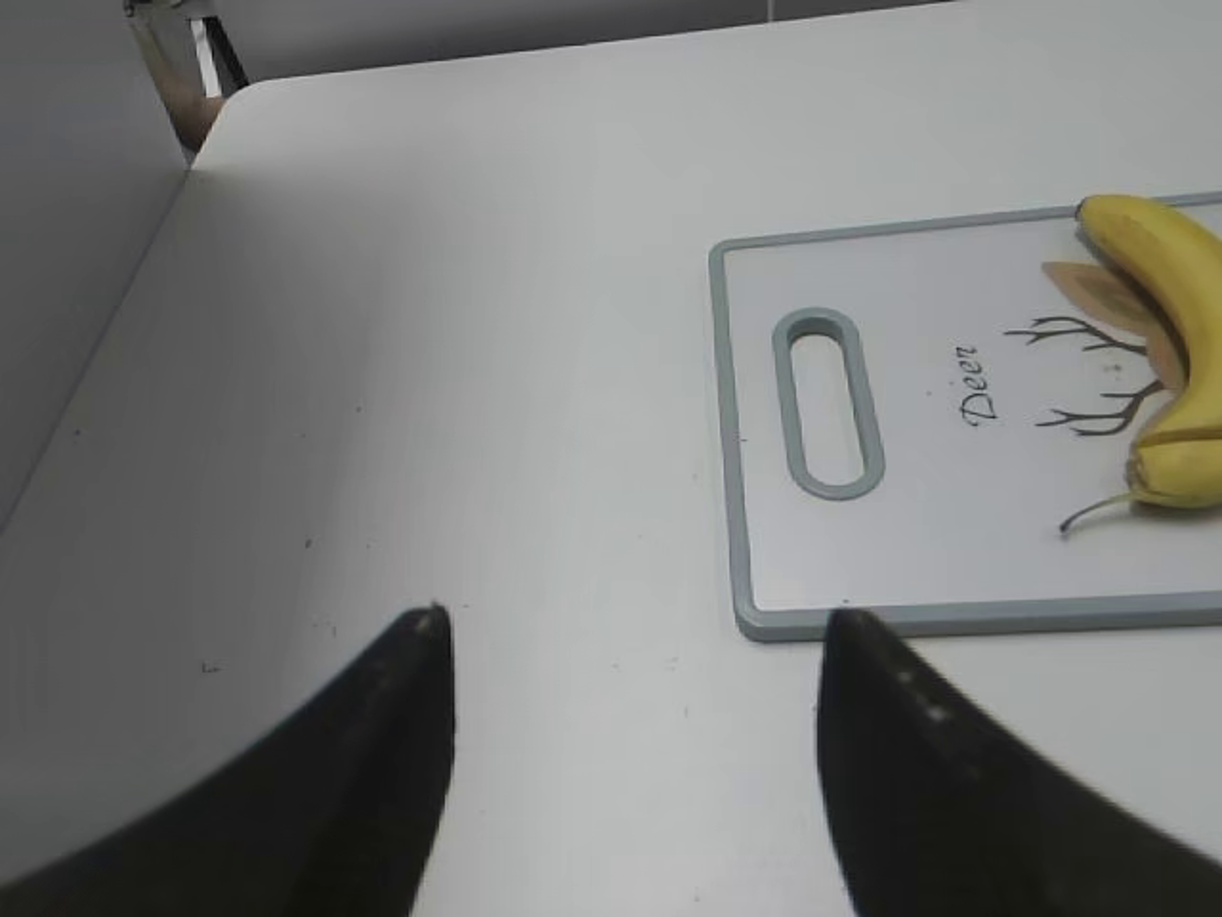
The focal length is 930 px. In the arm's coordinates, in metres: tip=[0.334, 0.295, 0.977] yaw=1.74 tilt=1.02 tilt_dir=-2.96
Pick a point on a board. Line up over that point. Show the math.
Board: at (898, 575)
Spot straight below the gripper: below the image
Offset right in the image ≈ 0.099 m
Offset up in the image ≈ 0.128 m
Image right, in the arm's axes = (cos(yaw), sin(yaw)) = (cos(1.74), sin(1.74)) = (-0.168, 0.986)
Image up, in the arm's axes = (-sin(yaw), cos(yaw)) = (-0.986, -0.168)
Move = offset right × image right + offset up × image up = 0.099 × (-0.168, 0.986) + 0.128 × (-0.986, -0.168) = (-0.143, 0.076) m
New position = tip + move = (0.334, 0.295) + (-0.143, 0.076) = (0.191, 0.371) m
Distance to move = √((-0.143)² + 0.076²) = 0.162 m
Lined up before the move (within 0.02 m)? 0.162 ≥ 0.02, so no
